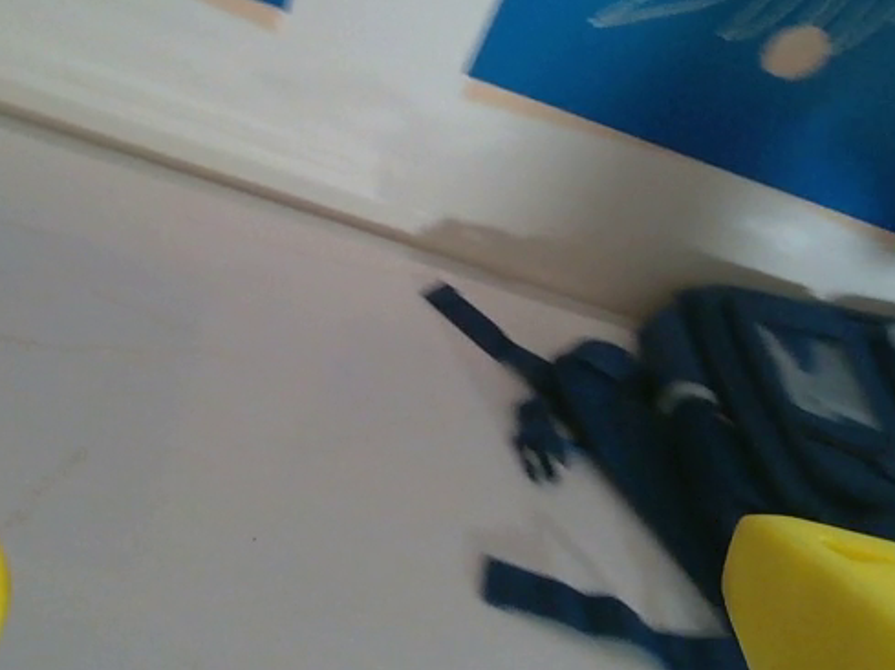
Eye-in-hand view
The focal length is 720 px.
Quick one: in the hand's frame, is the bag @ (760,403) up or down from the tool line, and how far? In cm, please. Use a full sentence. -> For the arm to point straight at the bag @ (760,403), its up/down shift in the gripper's frame is 18.8 cm down.
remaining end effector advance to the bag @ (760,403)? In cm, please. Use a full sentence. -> For the fingertips to be even with the bag, the arm must advance 30.7 cm.
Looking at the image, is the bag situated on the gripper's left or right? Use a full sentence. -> Relative to the gripper, the bag is on the right.
